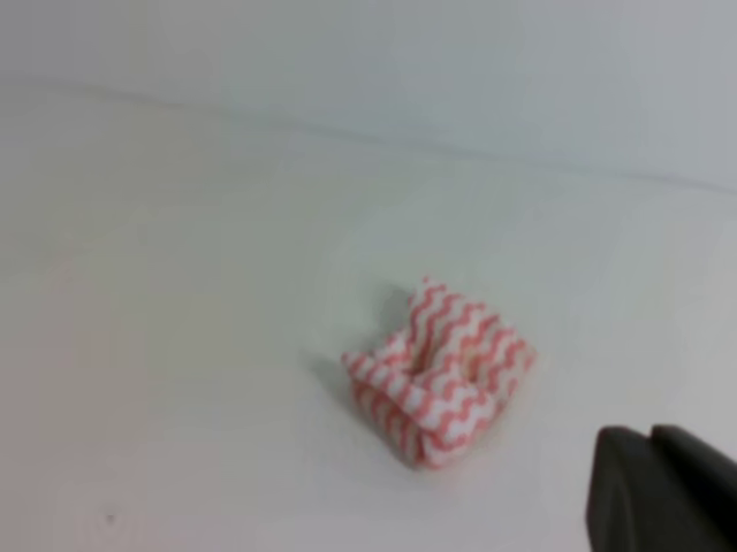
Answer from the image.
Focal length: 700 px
[request] Along the viewing direction, how far away is the surface at (157, 238)? Tell me briefly.
[reply] Estimated at 582 millimeters.
[request] Along the viewing direction, how far away is the surface at (177, 419)? Tell me briefly.
[reply] Estimated at 453 millimeters.
[request] Along the viewing direction, how far away is the surface at (495, 198)? Tell me briefly.
[reply] Estimated at 617 millimeters.
